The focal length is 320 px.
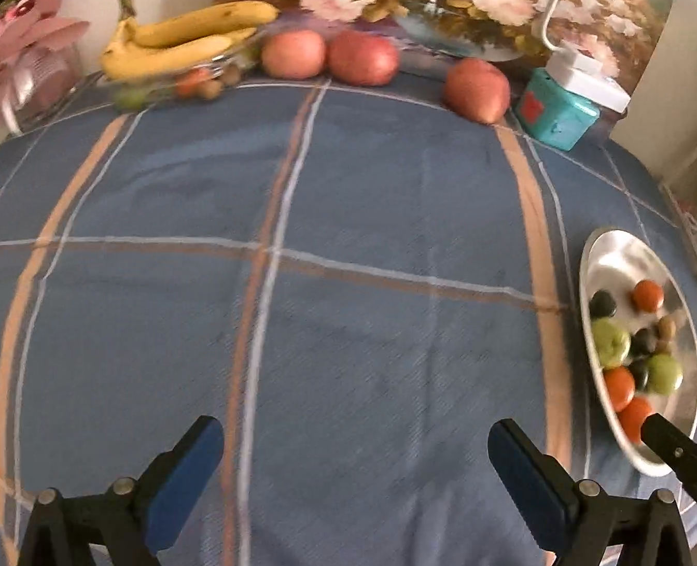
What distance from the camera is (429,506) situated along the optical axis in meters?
0.14

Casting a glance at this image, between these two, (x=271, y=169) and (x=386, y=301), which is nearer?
(x=386, y=301)

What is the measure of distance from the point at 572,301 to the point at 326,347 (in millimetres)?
203

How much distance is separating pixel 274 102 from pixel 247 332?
237 mm

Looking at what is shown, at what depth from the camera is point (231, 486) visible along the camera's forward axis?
0.14 metres

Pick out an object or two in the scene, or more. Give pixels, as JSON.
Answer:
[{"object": "bananas", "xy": [182, 37]}]

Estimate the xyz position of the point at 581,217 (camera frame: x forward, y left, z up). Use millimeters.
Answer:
(262, -238, 76)

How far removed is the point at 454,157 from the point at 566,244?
129 millimetres

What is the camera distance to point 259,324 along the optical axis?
18.2 centimetres

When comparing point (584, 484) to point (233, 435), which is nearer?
point (584, 484)

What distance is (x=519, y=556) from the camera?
12.6cm

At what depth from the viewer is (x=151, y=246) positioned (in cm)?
19.8

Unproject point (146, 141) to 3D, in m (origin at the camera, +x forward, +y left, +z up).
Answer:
(0.249, 0.198, 0.147)

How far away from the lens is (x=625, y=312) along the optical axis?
0.740 feet

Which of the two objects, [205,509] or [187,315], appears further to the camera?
[187,315]

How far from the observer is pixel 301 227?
0.21m

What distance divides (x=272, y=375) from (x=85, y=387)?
0.437ft

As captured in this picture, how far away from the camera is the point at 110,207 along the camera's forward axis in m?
0.21
